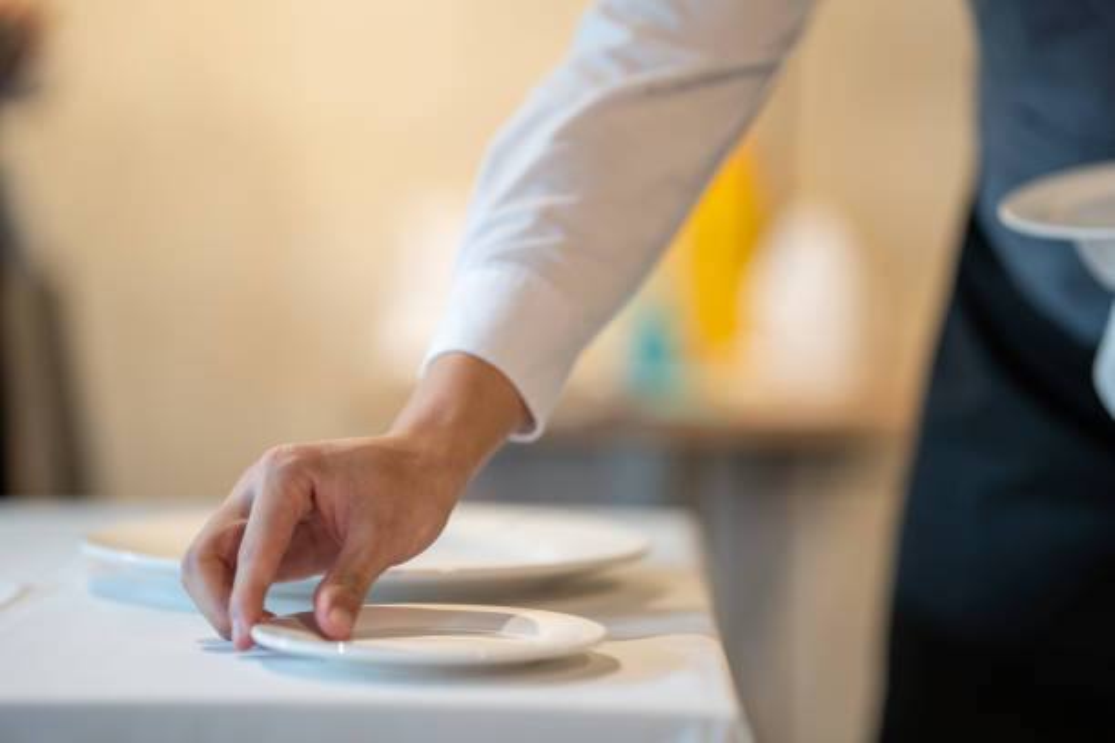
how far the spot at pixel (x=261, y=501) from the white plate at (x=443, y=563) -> Around 161 mm.
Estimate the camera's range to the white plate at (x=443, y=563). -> Around 810 mm.
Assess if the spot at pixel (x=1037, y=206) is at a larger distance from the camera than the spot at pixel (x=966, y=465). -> No.
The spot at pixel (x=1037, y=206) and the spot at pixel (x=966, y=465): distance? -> Around 395 mm.
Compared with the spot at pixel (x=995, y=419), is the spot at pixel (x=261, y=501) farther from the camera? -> No.
